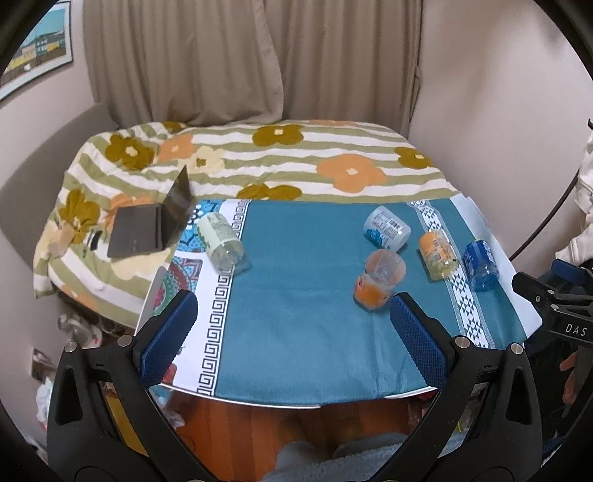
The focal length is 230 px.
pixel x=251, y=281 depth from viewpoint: 375mm
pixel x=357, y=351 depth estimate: 289mm
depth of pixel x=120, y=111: 1090mm
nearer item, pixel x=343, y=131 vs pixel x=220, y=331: pixel x=220, y=331
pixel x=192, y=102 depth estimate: 1269mm
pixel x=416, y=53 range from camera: 1009mm
